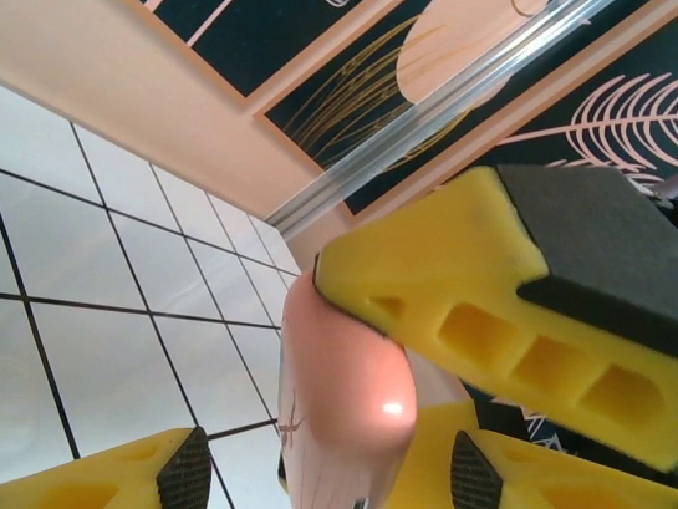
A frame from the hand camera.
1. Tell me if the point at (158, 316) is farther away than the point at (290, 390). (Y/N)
Y
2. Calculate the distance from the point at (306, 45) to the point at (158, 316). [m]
0.354
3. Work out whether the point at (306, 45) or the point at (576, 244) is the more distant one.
point at (306, 45)
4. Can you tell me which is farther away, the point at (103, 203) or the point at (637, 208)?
point at (103, 203)
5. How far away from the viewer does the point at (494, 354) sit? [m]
0.081
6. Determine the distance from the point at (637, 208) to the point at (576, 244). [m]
0.025
